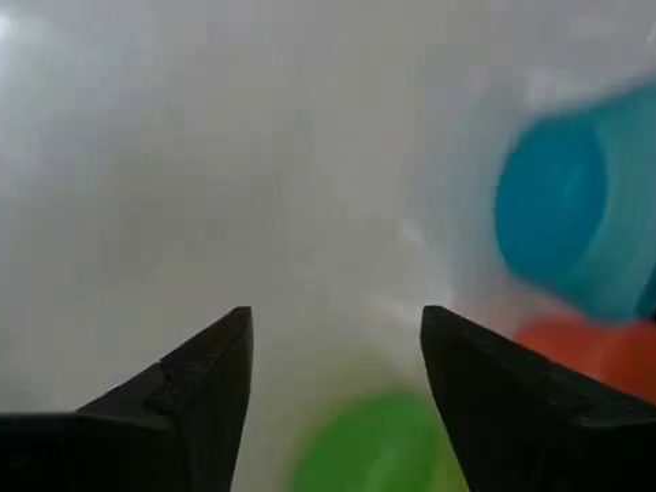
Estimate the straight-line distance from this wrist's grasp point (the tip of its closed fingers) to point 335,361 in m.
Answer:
0.109

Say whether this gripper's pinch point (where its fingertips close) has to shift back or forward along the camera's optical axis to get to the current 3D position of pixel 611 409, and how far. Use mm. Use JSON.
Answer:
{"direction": "back", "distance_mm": 48}

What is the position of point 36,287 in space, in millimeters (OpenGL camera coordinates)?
(-101, -14, -145)

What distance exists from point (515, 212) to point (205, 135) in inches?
6.66

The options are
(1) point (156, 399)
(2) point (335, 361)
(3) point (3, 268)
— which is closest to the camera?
(1) point (156, 399)

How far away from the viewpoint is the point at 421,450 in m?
0.255

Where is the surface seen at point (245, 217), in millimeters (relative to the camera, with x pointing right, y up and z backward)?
(-34, 11, -178)

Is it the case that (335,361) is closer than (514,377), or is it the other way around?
(514,377)

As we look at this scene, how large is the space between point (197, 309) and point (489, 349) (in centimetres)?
12.4

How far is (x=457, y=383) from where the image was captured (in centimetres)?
8.9

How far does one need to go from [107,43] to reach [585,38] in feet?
0.810

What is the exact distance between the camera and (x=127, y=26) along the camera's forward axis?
145 mm

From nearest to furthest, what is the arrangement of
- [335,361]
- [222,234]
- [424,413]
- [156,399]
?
[156,399] < [222,234] < [335,361] < [424,413]

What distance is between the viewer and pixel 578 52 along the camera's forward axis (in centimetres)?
25.3

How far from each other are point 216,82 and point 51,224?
0.077 metres

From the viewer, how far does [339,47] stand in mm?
184

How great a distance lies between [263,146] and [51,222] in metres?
0.082

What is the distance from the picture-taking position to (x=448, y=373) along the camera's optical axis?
93 mm

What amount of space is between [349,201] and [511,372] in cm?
13.5

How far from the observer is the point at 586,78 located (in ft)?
0.852

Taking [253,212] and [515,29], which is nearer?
[253,212]

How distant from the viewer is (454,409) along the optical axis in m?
0.091

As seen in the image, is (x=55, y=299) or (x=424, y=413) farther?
(x=424, y=413)

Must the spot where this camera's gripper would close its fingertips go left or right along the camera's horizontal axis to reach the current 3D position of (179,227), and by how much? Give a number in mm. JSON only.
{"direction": "left", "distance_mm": 59}

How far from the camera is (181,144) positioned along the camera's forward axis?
160 mm

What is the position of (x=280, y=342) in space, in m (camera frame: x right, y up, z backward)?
(-0.021, -0.043, -0.197)

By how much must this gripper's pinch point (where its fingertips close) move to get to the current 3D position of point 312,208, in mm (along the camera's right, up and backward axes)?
(-10, 36, -82)
